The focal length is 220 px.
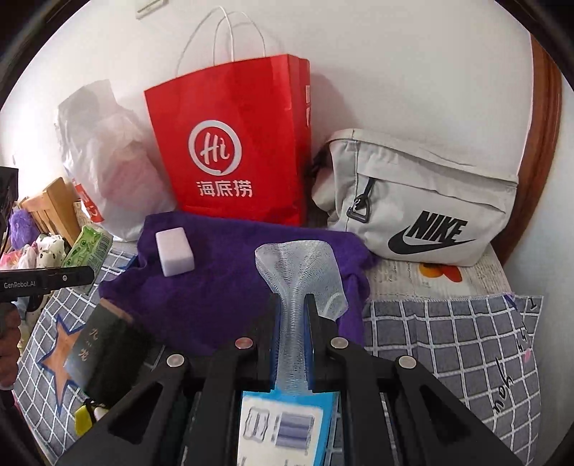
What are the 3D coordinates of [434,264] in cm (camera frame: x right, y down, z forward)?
(23.2, 3.3, 30.4)

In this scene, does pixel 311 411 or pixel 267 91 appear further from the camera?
pixel 267 91

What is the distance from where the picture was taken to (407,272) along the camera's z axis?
300 millimetres

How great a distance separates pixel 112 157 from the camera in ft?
0.84

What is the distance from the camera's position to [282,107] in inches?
8.82

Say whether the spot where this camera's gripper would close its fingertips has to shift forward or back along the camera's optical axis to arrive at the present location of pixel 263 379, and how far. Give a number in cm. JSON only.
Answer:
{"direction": "back", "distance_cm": 6.8}

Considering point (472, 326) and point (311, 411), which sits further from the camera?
point (472, 326)

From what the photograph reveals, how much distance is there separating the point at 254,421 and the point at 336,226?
0.883ft

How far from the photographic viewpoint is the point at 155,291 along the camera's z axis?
0.906ft

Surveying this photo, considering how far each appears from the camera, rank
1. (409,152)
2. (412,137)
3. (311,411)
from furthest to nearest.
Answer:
1. (412,137)
2. (409,152)
3. (311,411)

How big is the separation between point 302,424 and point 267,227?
265 millimetres

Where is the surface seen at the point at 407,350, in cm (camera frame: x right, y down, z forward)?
(13.3, 12.3, 20.8)

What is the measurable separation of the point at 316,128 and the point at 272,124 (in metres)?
0.13

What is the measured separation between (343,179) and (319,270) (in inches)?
7.54

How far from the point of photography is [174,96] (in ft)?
0.73

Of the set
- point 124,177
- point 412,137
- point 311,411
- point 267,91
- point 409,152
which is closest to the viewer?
point 311,411

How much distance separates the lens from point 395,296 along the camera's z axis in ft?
0.88

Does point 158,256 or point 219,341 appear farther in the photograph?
point 158,256

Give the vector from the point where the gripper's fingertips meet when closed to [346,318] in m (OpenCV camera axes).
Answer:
(0.058, 0.043, 0.092)

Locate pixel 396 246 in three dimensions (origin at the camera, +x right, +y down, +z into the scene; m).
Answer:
(0.150, 0.004, 0.290)

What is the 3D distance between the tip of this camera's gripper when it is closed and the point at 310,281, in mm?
18

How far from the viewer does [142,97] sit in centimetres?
31.7

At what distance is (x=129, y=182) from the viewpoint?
0.972 feet

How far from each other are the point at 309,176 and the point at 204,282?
0.750 ft

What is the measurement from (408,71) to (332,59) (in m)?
0.13

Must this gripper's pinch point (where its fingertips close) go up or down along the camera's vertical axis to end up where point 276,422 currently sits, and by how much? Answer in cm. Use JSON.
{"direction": "down", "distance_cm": 9.7}

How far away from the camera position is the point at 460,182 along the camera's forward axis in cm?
23.0
